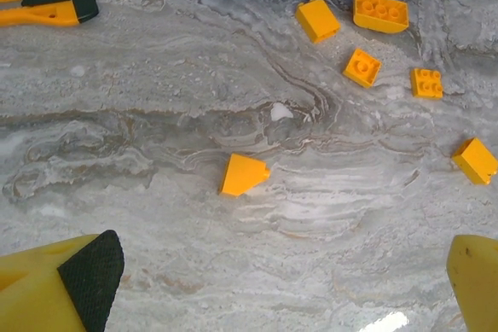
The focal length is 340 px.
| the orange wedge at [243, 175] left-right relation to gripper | left |
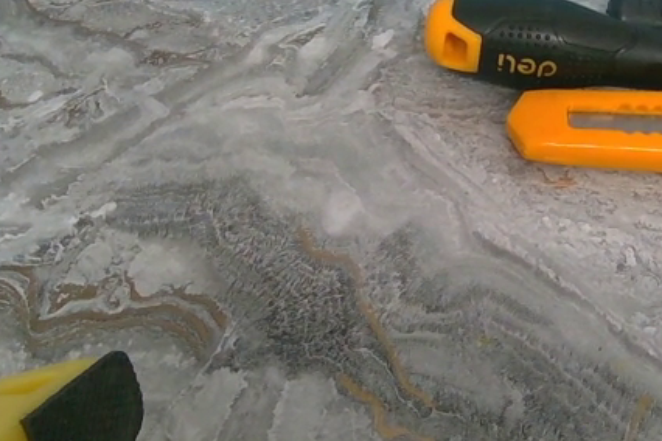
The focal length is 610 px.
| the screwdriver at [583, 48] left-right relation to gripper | right |
